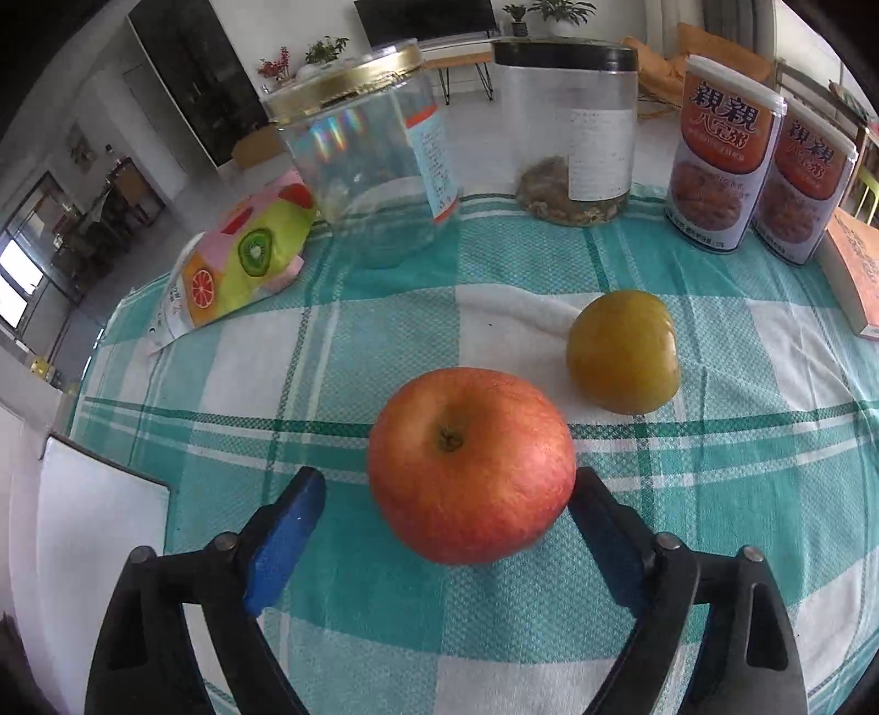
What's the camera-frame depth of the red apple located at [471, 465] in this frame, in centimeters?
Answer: 7.7 cm
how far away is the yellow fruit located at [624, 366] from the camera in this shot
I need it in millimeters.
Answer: 101 mm
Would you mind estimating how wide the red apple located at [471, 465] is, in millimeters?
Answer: 56 mm
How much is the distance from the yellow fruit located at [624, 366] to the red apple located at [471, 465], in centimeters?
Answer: 6.3 cm
